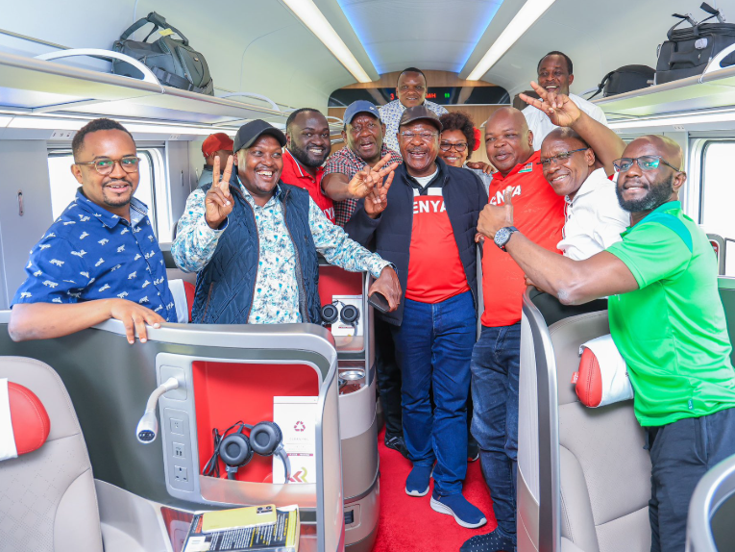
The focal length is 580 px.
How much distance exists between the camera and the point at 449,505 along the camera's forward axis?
3.41 meters

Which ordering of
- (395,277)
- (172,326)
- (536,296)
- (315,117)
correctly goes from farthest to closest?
(315,117)
(395,277)
(536,296)
(172,326)

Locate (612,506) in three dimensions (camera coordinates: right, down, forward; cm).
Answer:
(87, 82, 206)

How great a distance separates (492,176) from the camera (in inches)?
152

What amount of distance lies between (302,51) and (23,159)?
5.05 m

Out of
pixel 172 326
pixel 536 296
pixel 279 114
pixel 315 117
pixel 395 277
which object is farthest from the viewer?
pixel 279 114

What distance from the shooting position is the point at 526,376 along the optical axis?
2248 millimetres

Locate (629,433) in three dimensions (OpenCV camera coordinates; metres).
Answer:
(0.97, 0.58, 2.14)

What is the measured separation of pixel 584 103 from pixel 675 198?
7.27 ft

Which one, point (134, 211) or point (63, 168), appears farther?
point (63, 168)

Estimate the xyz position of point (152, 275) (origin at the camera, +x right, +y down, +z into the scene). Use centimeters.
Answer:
(-88, 0, 241)

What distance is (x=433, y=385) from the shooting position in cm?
351

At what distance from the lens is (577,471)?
2.03 metres

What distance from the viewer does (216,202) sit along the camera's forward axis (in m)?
2.42

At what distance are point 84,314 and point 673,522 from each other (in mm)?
1962

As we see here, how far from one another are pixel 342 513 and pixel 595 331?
117 centimetres

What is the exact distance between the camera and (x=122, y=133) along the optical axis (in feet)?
7.78

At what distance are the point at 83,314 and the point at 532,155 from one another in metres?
2.51

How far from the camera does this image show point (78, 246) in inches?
82.9

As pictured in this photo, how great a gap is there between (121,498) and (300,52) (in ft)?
23.9

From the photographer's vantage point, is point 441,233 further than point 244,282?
Yes

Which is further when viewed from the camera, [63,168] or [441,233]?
[63,168]

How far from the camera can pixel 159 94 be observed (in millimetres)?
3010
